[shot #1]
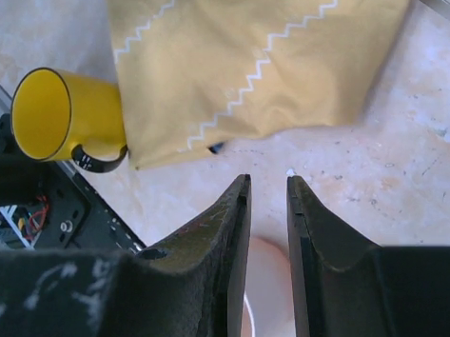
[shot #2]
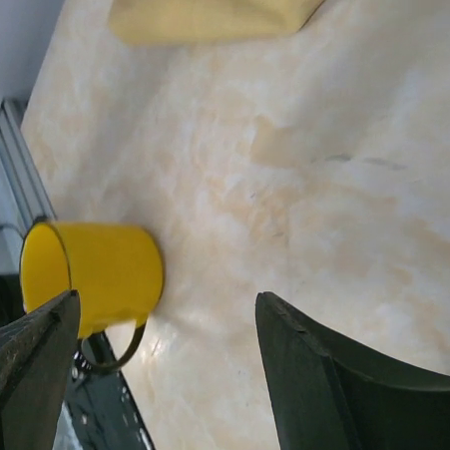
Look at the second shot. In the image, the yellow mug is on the left.
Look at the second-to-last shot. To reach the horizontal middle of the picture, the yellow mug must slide right.
